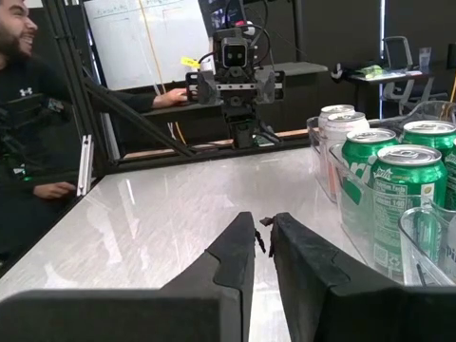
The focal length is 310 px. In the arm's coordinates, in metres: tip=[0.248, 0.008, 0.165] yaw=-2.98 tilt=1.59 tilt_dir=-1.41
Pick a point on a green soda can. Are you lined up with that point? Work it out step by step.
Green soda can: at (367, 141)
Spot straight below the gripper: below the picture
Gap right in the picture ≈ 0.130 m
Gap up in the picture ≈ 0.239 m
Picture right, in the arm's axes = (cos(yaw), sin(yaw)) = (cos(-2.98), sin(-2.98)) = (-0.987, -0.161)
Picture up, in the arm's axes = (-sin(yaw), cos(yaw)) = (0.161, -0.987)
Move = gap right * picture right + gap up * picture up = 0.130 * (-0.987, -0.161) + 0.239 * (0.161, -0.987) = (-0.090, -0.257) m
Target = tip + move = (0.248, 0.008) + (-0.090, -0.257) = (0.158, -0.249) m
Distance to move = sqrt((-0.090)^2 + (-0.257)^2) = 0.272 m
Lined up (within 0.02 m)? 0.272 >= 0.02, so no
